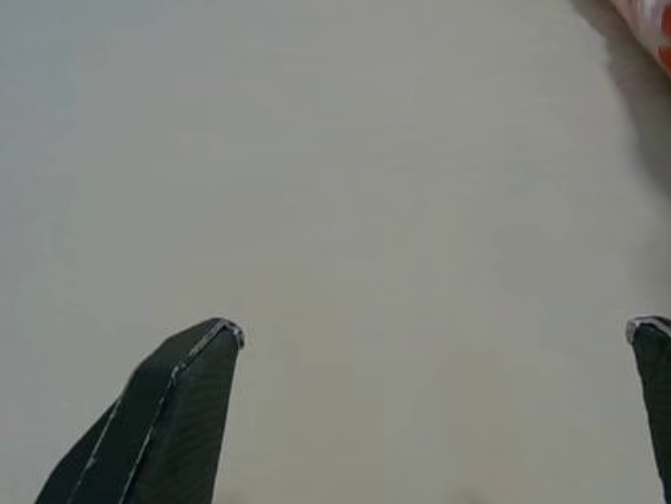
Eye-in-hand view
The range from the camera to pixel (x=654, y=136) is 35.2 centimetres.
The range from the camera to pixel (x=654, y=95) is 38.1 centimetres.
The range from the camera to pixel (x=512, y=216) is 31.7 centimetres.
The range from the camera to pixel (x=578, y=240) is 29.8 centimetres.
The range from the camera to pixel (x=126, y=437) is 7.8 centimetres.
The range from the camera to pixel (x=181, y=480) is 8.3 centimetres.
